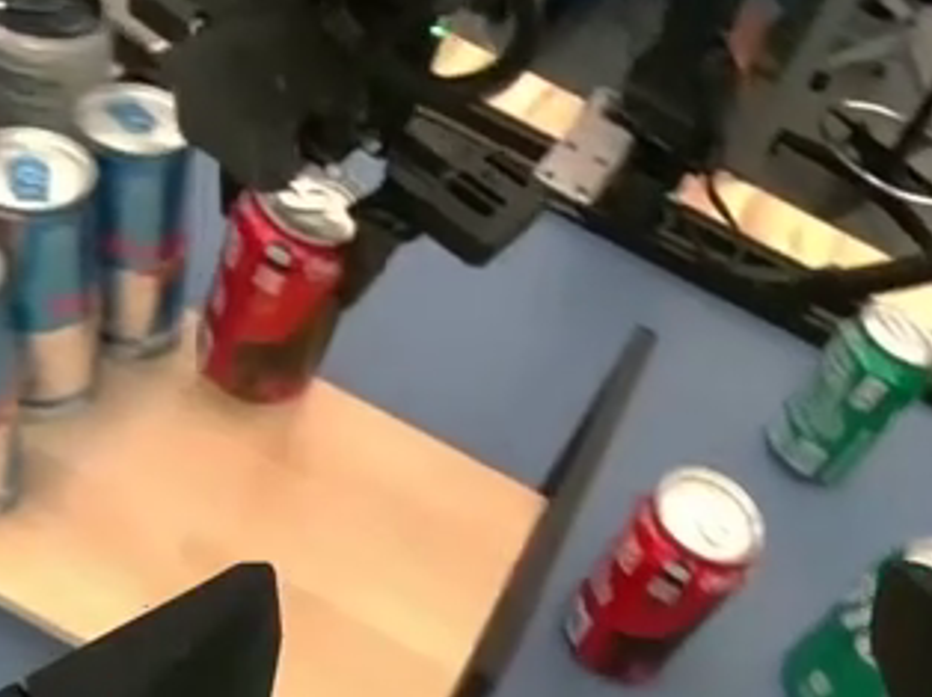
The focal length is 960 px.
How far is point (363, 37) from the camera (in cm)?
32.4
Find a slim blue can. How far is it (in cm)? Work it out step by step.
Position in the image: (129, 108)
Edge pixels: (126, 85), (160, 350)
Apparent size = sqrt((160 - 126)^2 + (350 - 85)^2) = 267 px
Physical size: about 13.4 cm
Depth = focal length * physical size / apparent size = 960 * 13.4 / 267 = 48.2 cm
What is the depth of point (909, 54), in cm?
322.9
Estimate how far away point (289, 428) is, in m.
0.519
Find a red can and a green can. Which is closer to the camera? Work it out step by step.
Red can: at (681, 559), depth: about 44.8 cm
Green can: at (880, 360), depth: about 59.3 cm
Depths: 44.8 < 59.3
Closer to the camera: red can
